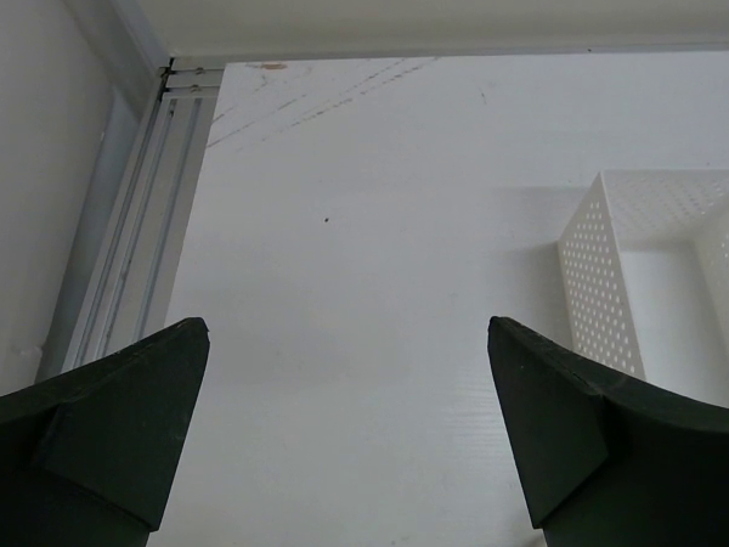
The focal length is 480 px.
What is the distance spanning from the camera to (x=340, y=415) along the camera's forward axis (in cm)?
36.1

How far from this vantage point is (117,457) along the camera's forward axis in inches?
3.73

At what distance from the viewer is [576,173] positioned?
45.1 centimetres

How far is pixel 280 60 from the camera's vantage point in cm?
55.7

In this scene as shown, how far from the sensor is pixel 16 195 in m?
0.438

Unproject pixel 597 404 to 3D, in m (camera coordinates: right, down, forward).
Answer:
(0.039, 0.022, 0.079)

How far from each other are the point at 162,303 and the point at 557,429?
399 millimetres

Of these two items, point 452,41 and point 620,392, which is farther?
point 452,41

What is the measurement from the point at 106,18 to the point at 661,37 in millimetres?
656

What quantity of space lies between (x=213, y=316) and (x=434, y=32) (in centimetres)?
40.6

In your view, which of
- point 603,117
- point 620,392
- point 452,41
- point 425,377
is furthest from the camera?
point 452,41

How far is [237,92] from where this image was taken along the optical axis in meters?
0.525

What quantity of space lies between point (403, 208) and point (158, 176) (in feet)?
0.857

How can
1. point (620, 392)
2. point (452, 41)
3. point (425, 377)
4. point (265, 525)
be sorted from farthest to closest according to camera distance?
1. point (452, 41)
2. point (425, 377)
3. point (265, 525)
4. point (620, 392)

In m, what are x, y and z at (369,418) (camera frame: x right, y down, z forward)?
(0.004, 0.110, 0.359)

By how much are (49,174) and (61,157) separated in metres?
0.031

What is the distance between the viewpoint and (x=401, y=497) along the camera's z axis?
1.093 ft

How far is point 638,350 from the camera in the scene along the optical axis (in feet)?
0.900

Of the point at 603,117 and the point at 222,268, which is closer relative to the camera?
the point at 222,268

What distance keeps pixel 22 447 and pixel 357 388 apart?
1.021ft

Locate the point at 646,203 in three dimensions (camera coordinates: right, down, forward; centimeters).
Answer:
(21.6, -5.3, 36.2)

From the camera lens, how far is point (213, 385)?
0.377 m

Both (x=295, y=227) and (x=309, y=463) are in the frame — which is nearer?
(x=309, y=463)
